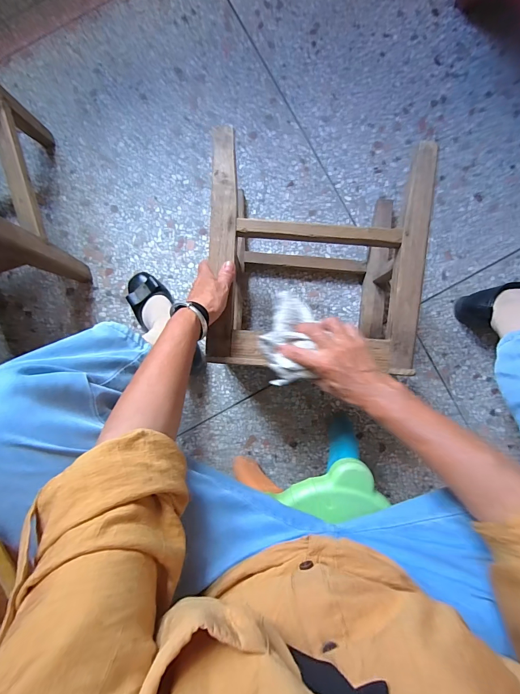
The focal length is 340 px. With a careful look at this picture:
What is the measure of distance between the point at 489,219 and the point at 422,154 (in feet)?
1.064

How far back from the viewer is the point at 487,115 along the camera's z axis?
2.324 ft

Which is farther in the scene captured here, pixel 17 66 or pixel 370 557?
pixel 17 66

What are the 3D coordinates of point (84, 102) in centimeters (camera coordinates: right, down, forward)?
(-37.5, -51.9, 72.6)

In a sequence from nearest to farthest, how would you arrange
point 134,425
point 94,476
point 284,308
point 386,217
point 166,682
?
1. point 166,682
2. point 94,476
3. point 134,425
4. point 284,308
5. point 386,217

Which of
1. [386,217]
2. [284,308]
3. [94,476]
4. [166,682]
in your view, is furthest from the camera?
[386,217]

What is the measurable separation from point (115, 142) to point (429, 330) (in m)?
0.765

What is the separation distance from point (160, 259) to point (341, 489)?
552 millimetres

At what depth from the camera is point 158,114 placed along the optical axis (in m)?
0.722

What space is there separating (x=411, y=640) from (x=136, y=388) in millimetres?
282

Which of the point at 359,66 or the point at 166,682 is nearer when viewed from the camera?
the point at 166,682

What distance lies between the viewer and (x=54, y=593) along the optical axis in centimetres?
19.6

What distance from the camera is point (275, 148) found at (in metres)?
0.713

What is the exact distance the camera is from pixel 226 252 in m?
0.496

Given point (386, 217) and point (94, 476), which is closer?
point (94, 476)

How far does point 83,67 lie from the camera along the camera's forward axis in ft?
2.387

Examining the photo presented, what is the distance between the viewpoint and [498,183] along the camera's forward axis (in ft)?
2.303

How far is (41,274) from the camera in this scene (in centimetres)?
72.0

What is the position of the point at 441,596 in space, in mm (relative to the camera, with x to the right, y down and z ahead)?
(180, 248, 338)

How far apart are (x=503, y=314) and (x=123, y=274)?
72.6cm

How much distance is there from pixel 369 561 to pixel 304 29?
95.9cm

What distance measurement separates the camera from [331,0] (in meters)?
0.722

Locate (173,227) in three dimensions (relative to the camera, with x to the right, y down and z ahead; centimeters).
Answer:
(-18.1, -25.1, 71.4)
